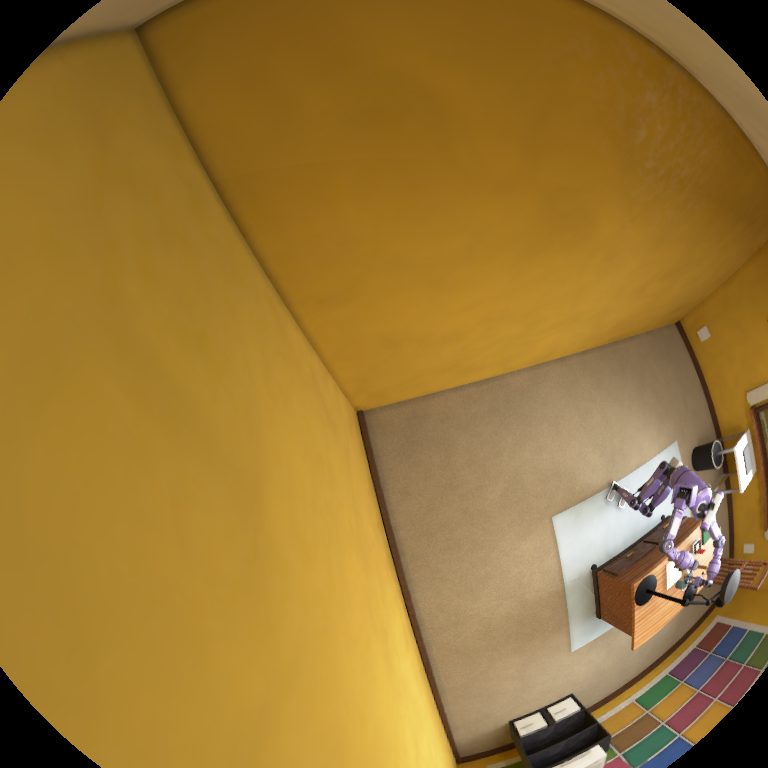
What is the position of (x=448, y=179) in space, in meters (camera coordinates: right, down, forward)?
(0.177, -0.562, 0.637)

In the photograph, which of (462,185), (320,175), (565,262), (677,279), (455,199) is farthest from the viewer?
(677,279)

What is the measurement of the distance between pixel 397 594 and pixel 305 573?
1748 millimetres

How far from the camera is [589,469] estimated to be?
7.400ft

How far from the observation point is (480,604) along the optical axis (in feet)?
6.393

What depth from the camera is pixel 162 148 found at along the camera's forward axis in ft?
0.877

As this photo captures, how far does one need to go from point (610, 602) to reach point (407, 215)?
3.333 metres

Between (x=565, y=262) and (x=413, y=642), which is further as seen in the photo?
(x=413, y=642)

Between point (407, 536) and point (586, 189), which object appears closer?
point (586, 189)

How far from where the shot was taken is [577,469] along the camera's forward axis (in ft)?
7.453

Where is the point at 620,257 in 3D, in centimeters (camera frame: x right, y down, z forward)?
(129.4, -69.2, 108.7)

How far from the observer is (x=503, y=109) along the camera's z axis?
0.426m

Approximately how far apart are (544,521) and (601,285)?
2.044 m

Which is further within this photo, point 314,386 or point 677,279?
point 677,279

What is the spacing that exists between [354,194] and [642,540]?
3.688m

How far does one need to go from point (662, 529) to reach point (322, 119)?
12.708 feet

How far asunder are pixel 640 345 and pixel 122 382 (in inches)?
170.73

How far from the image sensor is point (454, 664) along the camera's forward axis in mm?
1733

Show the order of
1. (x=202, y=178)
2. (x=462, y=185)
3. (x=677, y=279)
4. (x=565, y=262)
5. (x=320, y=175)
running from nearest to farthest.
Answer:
(x=202, y=178), (x=320, y=175), (x=462, y=185), (x=565, y=262), (x=677, y=279)

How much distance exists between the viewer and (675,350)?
256.3 centimetres

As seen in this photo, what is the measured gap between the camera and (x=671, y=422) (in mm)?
2275

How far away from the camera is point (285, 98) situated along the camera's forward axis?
0.345 metres

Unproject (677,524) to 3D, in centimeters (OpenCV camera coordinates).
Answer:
(199.0, 95.3, 103.5)
